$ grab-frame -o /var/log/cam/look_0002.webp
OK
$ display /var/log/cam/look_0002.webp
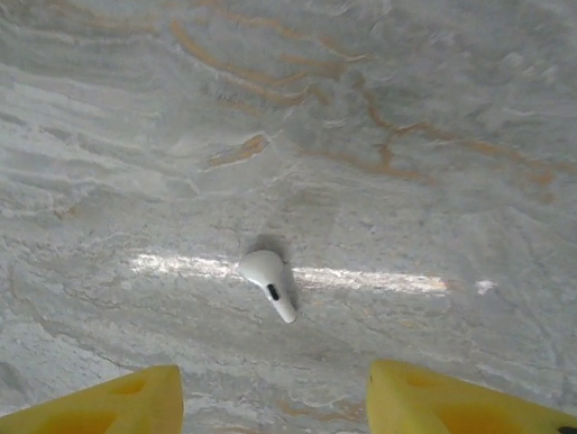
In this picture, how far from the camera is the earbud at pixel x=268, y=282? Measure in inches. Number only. 6.9
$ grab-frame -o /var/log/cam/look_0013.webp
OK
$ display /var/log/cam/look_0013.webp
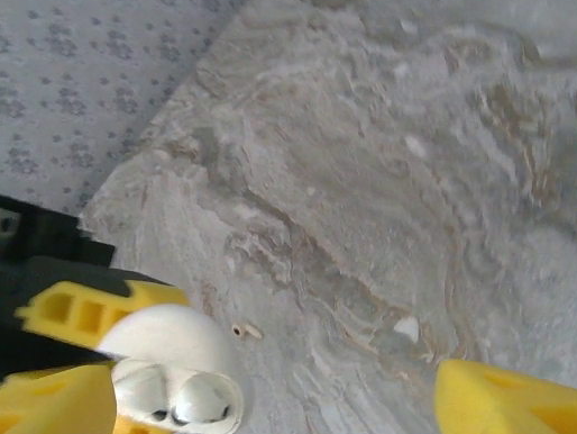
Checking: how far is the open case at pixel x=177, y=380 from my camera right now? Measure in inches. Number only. 5.2
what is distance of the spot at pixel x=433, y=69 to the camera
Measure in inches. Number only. 18.5
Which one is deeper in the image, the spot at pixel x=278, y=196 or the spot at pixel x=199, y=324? spot at pixel x=278, y=196
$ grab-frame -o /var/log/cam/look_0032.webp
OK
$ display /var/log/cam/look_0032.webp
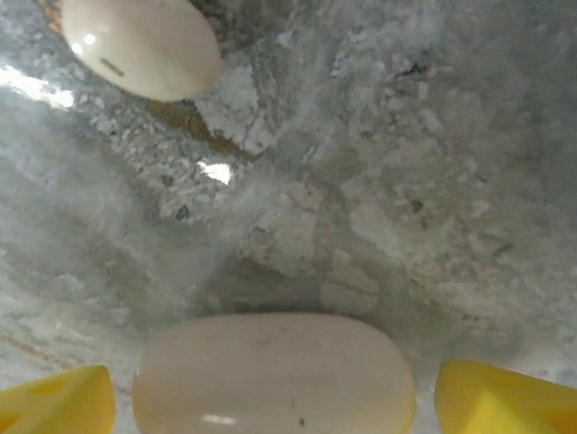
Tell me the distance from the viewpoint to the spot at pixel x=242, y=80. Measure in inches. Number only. 2.4
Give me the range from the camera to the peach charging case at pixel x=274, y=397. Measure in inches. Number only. 2.8
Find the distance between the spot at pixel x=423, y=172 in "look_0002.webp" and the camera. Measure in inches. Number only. 6.0
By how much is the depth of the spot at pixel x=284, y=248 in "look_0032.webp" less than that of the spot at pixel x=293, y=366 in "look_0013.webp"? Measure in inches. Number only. 12.0
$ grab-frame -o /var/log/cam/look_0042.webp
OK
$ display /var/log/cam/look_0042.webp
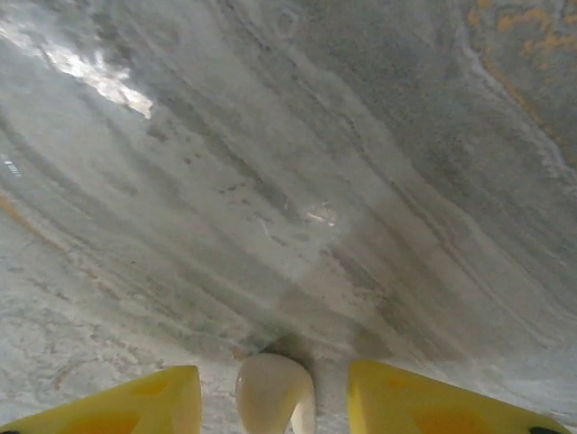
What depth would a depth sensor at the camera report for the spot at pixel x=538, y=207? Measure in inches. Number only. 2.9
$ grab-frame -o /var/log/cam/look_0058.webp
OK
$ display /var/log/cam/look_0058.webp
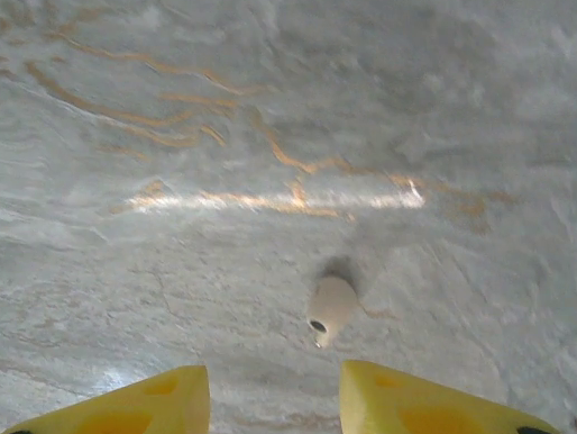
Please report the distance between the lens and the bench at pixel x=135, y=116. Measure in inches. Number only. 5.0
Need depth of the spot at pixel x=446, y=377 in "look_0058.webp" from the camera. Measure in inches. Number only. 6.5
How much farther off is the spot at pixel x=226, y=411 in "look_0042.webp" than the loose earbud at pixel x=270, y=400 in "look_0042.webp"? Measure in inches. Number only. 0.8
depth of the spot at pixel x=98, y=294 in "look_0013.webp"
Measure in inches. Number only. 6.0
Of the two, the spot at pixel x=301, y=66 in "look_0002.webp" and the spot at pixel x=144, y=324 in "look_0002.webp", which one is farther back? spot at pixel x=144, y=324 in "look_0002.webp"
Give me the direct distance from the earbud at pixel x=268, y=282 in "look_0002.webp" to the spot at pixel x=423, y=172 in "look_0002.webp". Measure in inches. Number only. 2.8
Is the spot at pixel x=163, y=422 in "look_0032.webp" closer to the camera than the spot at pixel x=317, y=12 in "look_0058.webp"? Yes.
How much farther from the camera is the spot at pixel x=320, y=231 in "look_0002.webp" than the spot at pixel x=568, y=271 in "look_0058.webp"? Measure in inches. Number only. 1.2
